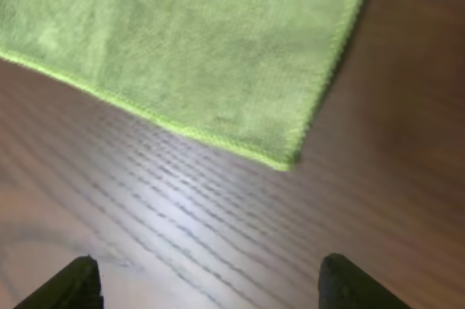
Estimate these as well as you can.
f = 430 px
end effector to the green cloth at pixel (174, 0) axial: 0.107 m.
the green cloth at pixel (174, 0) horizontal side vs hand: Left.
